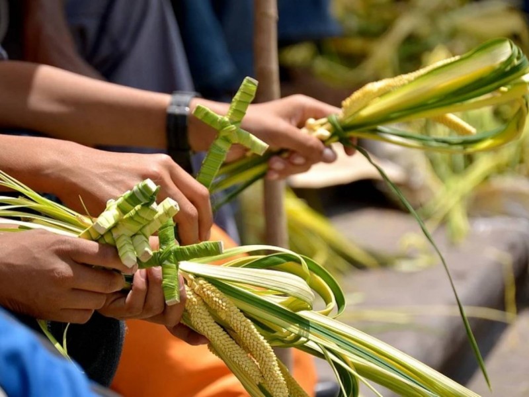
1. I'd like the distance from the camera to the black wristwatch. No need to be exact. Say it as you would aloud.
Thirty-seven inches
